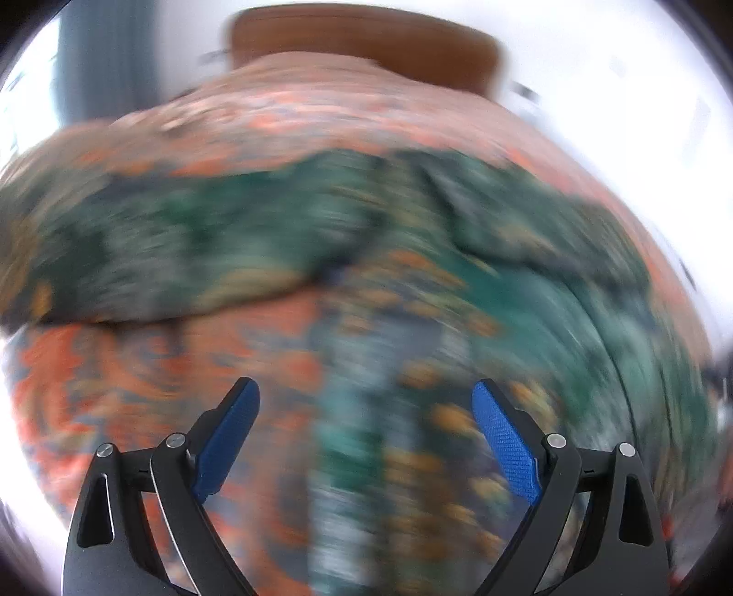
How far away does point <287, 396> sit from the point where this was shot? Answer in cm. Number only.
16.1

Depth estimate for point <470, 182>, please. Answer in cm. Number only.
34.8

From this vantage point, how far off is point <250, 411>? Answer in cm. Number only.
9.3

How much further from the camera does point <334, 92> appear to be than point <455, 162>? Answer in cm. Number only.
40.4

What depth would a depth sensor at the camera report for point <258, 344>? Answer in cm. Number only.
17.9

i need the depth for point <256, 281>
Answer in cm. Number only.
19.7

